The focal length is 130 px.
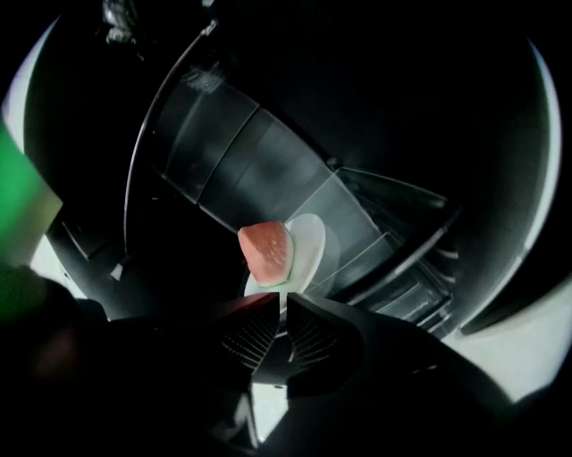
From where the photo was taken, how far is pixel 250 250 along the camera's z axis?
147 mm

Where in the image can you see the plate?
[308,240]

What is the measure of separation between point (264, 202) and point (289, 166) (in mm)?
97

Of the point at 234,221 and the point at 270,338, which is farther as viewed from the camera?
the point at 234,221

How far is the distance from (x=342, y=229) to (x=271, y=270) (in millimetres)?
250

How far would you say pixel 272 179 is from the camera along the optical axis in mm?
280

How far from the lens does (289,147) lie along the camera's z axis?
24.9 centimetres

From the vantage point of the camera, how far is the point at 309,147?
0.249m

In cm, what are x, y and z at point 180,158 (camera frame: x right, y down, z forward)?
(-24.7, -16.2, 24.9)

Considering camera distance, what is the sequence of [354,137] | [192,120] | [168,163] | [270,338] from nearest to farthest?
[270,338] → [354,137] → [192,120] → [168,163]

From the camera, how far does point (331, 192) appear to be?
0.284 meters

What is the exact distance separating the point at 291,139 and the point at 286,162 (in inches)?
1.83

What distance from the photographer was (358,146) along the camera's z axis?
0.128 m

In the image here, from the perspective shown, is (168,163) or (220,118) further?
(168,163)

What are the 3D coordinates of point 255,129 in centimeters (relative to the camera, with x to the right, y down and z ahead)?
(-6.0, -19.4, 23.1)

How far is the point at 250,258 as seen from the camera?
0.481 feet

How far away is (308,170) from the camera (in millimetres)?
271

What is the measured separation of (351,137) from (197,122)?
300 millimetres

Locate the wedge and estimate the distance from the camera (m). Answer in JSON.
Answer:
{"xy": [265, 250], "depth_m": 0.149}
